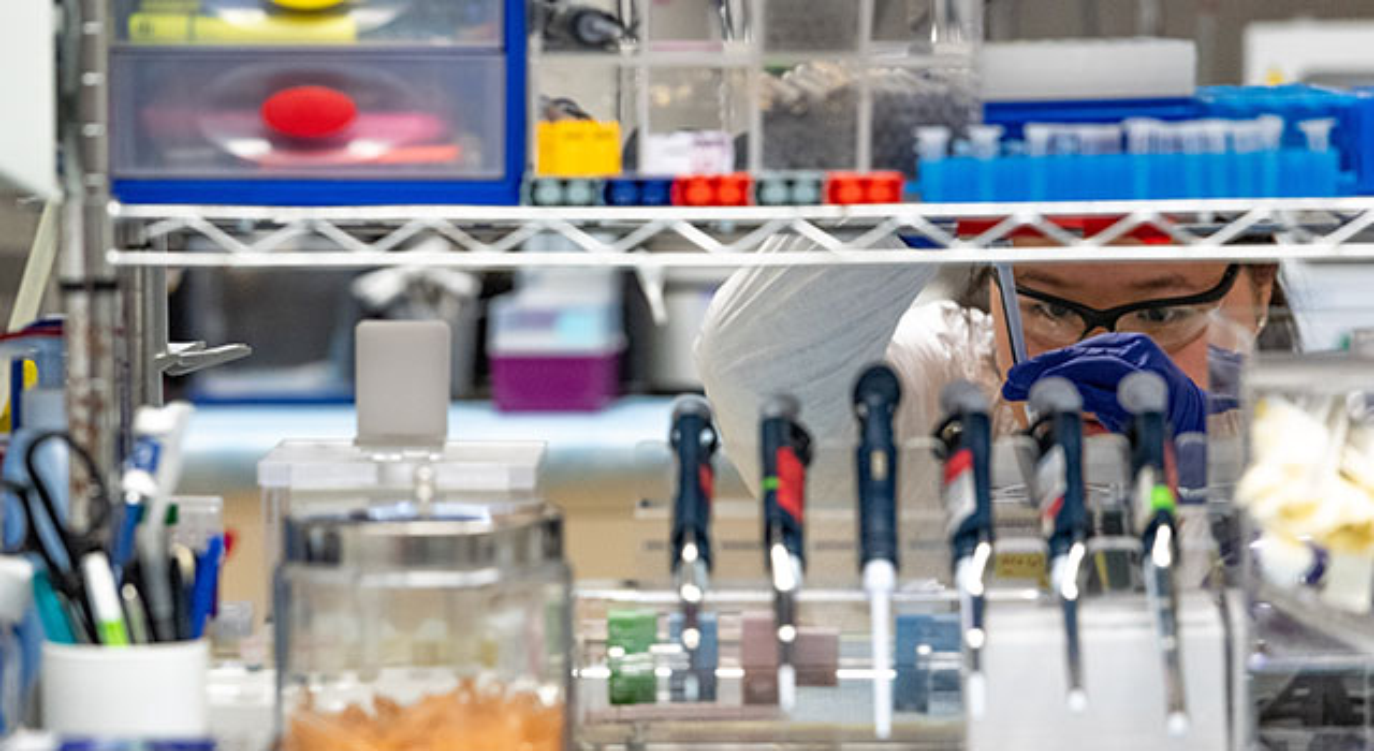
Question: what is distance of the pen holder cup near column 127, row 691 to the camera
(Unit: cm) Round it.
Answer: About 127 cm from the camera.

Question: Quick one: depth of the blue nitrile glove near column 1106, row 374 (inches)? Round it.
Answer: The camera is 65 in from the blue nitrile glove near column 1106, row 374.

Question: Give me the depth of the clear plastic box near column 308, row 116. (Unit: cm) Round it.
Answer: Somewhere near 142 cm.

